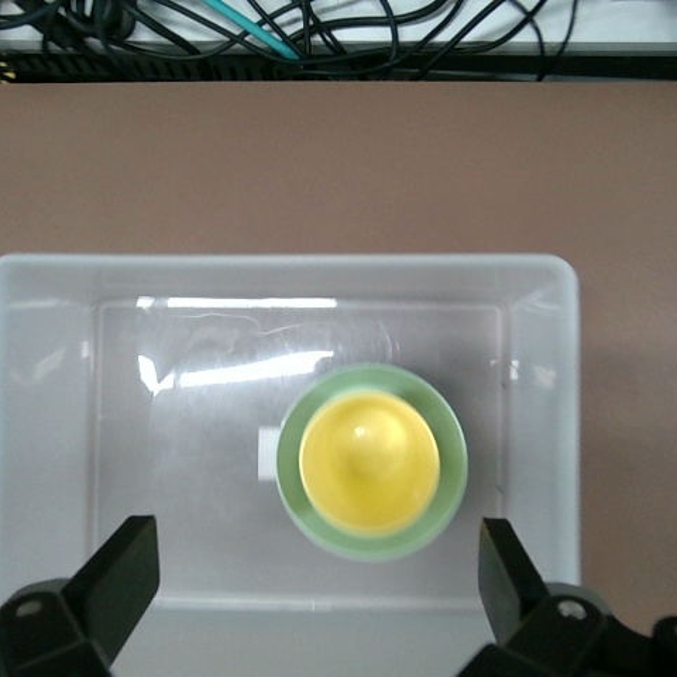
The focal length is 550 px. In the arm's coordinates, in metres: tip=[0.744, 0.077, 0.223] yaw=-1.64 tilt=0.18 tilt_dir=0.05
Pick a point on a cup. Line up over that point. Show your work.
Cup: at (368, 461)
Going straight down, the gripper lands at: (340, 479)
Gap right in the picture ≈ 0.015 m
Gap up in the picture ≈ 0.009 m
Picture right, in the arm's axes = (cos(yaw), sin(yaw)) = (cos(-1.64), sin(-1.64)) = (-0.069, -0.998)
Picture up, in the arm's axes = (-sin(yaw), cos(yaw)) = (0.998, -0.069)
Move = gap right × picture right + gap up × picture up = 0.015 × (-0.069, -0.998) + 0.009 × (0.998, -0.069) = (0.008, -0.016) m
Target = tip + move = (0.744, 0.077) + (0.008, -0.016) = (0.752, 0.061) m
Length of the move = √(0.008² + (-0.016)²) = 0.018 m
Lined up to begin with (within 0.02 m)? 0.018 < 0.02, so yes
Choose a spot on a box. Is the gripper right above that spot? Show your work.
Box: at (40, 270)
Going straight down, the gripper lands at: (340, 479)
Gap right in the picture ≈ -0.170 m
Gap up in the picture ≈ 0.120 m
Picture right, in the arm's axes = (cos(yaw), sin(yaw)) = (cos(-1.64), sin(-1.64)) = (-0.069, -0.998)
Picture up, in the arm's axes = (-sin(yaw), cos(yaw)) = (0.998, -0.069)
Move = gap right × picture right + gap up × picture up = -0.170 × (-0.069, -0.998) + 0.120 × (0.998, -0.069) = (0.131, 0.161) m
Target = tip + move = (0.744, 0.077) + (0.131, 0.161) = (0.875, 0.238) m
Length of the move = √(0.131² + 0.161²) = 0.208 m
Lined up (within 0.02 m)? 0.208 ≥ 0.02, so no
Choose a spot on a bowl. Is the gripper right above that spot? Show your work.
Bowl: at (452, 473)
Going straight down, the gripper lands at: (340, 479)
Gap right in the picture ≈ 0.066 m
Gap up in the picture ≈ -0.001 m
Picture right, in the arm's axes = (cos(yaw), sin(yaw)) = (cos(-1.64), sin(-1.64)) = (-0.069, -0.998)
Picture up, in the arm's axes = (-sin(yaw), cos(yaw)) = (0.998, -0.069)
Move = gap right × picture right + gap up × picture up = 0.066 × (-0.069, -0.998) + (-0.001) × (0.998, -0.069) = (-0.006, -0.066) m
Target = tip + move = (0.744, 0.077) + (-0.006, -0.066) = (0.738, 0.011) m
Length of the move = √((-0.006)² + (-0.066)²) = 0.066 m
Lined up (within 0.02 m)? 0.066 ≥ 0.02, so no
